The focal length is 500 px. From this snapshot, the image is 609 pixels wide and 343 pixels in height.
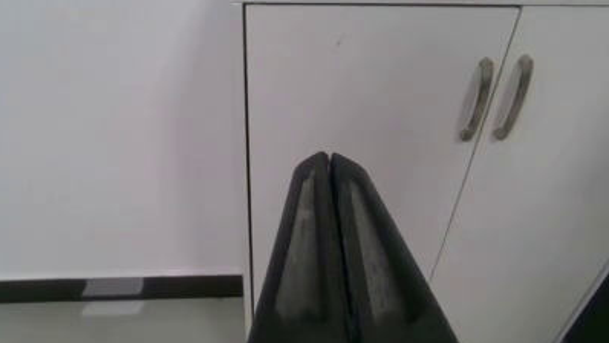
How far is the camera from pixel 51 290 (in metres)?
0.910

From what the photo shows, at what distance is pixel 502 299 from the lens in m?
0.671

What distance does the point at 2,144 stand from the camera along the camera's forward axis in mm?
717

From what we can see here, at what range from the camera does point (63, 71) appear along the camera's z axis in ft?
2.158

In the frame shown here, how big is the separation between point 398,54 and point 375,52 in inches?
0.81

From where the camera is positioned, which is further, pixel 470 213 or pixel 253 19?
pixel 470 213

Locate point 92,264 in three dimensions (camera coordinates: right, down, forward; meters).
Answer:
(-0.387, 0.169, 0.888)

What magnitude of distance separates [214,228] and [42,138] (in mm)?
309

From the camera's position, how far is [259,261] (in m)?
0.579

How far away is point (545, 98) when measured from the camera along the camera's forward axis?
0.482 m

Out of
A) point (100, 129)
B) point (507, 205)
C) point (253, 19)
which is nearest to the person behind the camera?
point (253, 19)

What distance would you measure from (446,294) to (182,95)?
1.471 feet

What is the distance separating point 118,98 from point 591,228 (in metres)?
0.633

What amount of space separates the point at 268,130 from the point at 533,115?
258 millimetres

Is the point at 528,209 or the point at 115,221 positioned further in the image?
the point at 115,221

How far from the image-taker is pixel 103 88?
67.9cm

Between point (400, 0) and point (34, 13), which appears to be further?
point (34, 13)

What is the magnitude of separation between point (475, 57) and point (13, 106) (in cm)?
60.4

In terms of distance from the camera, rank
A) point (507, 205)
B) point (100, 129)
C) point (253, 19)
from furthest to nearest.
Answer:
point (100, 129)
point (507, 205)
point (253, 19)

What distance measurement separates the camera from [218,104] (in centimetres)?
71.3

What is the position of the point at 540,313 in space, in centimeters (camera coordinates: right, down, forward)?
(33.1, 19.9, 69.8)

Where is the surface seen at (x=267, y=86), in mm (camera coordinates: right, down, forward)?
(-34, -75, 446)

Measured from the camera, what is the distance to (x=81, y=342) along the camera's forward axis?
0.872m
